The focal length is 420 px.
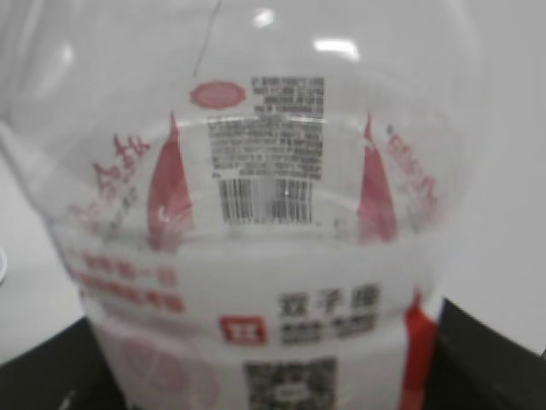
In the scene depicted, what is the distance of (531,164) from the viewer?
0.261 meters

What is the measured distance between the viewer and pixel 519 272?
0.264 m

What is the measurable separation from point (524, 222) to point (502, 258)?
1.04 inches

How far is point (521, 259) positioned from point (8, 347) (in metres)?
0.381

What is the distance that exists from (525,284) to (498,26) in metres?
0.171

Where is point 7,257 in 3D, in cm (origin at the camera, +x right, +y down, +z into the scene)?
(-27.3, 6.9, 43.0)

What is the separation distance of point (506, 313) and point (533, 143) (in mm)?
108

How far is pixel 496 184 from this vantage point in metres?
0.273

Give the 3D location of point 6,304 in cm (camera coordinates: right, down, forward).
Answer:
(-23.8, 10.2, 37.4)

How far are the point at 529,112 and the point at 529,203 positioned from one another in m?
0.057

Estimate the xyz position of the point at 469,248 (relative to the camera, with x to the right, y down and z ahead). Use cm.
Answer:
(12.9, 3.9, 28.0)

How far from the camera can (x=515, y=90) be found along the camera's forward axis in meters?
0.271

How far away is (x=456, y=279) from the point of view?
28.4 centimetres

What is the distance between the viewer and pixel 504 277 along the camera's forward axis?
0.269m

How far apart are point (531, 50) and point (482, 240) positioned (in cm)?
12.4

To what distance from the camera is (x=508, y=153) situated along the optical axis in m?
0.270

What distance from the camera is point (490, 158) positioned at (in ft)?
0.911

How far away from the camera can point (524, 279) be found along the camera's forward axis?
0.263m
